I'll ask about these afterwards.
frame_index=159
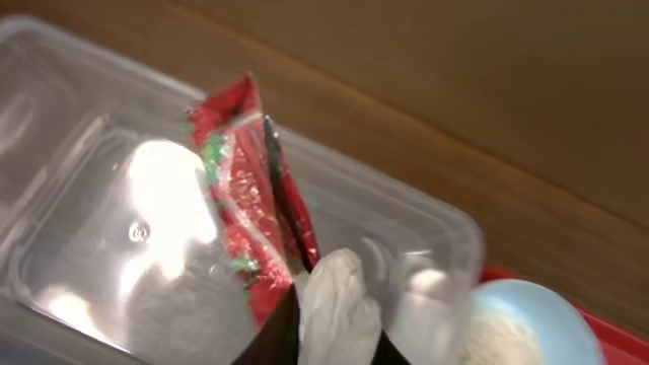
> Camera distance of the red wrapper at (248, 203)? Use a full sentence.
Seen from the camera, the red wrapper at (248, 203) lies at a depth of 95 millimetres.
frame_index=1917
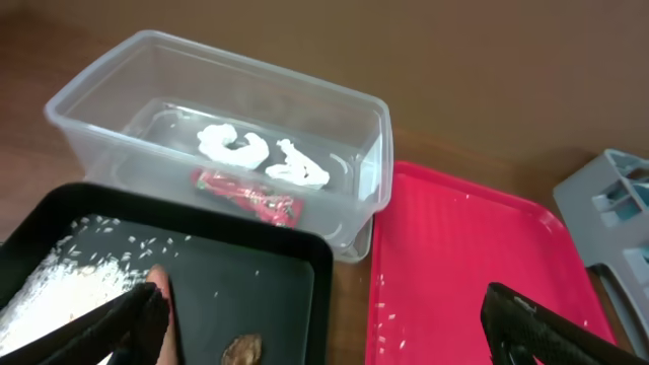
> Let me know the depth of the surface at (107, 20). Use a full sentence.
From the viewpoint of this photo, the surface at (107, 20) is 527 millimetres away.
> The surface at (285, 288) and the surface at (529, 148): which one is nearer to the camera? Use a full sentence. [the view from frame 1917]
Of the surface at (285, 288) and the surface at (529, 148), the lower depth value goes to the surface at (285, 288).
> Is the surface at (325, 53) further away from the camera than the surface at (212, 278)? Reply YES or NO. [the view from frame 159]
YES.
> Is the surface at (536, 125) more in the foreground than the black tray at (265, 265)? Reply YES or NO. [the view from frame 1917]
NO.
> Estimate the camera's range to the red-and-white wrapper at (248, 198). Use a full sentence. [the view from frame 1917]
The red-and-white wrapper at (248, 198) is at a depth of 382 millimetres.
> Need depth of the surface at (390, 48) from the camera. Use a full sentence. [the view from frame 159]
Judging by eye, the surface at (390, 48) is 260 millimetres from the camera.
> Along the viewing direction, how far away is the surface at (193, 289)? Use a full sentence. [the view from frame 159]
In camera coordinates, the surface at (193, 289) has a depth of 255 millimetres.
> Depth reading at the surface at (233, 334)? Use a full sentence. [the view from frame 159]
The photo places the surface at (233, 334) at a depth of 244 millimetres.
